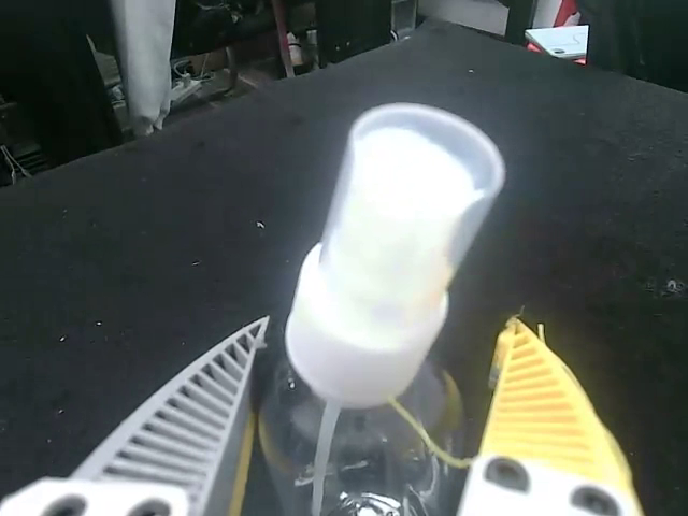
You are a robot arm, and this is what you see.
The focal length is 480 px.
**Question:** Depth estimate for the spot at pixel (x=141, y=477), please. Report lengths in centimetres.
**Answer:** Estimated at 8.0 centimetres.

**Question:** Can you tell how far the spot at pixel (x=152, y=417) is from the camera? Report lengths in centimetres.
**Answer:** It's 9.2 centimetres away.

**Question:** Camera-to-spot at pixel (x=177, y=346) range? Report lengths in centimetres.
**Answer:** Roughly 24.3 centimetres.

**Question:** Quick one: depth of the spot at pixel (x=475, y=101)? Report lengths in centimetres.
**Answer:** Maybe 42.4 centimetres.

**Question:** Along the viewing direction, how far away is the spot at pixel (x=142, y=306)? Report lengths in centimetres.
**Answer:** It's 27.0 centimetres away.

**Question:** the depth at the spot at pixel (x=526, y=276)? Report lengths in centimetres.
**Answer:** Depth: 24.9 centimetres.

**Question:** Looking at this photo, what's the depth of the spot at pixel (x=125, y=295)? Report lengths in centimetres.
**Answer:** Depth: 28.1 centimetres.

